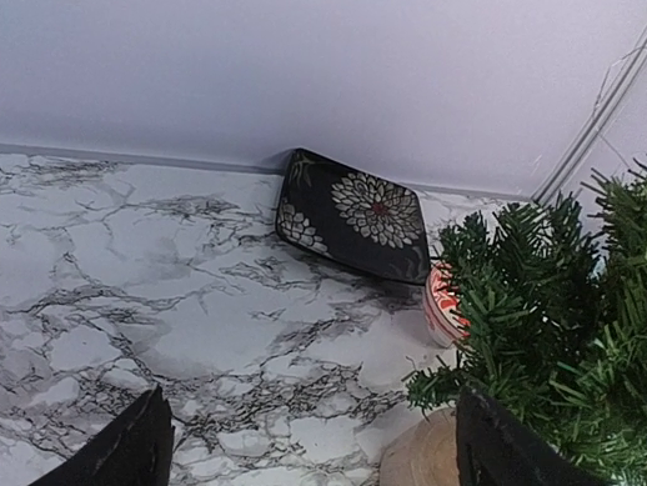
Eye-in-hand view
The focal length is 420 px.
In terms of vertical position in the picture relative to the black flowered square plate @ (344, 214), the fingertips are further down.
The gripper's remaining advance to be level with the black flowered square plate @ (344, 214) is 40.9 centimetres.
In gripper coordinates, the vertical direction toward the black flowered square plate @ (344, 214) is down.
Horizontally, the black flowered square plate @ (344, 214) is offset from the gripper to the right.
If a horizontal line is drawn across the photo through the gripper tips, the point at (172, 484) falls below it.
